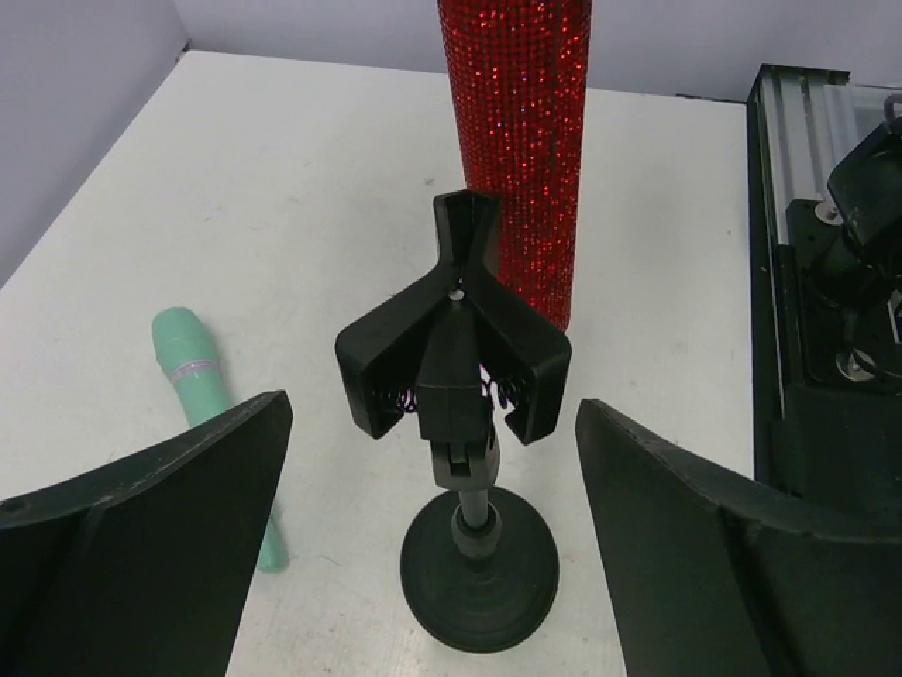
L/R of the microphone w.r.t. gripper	left
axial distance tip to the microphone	0.20 meters
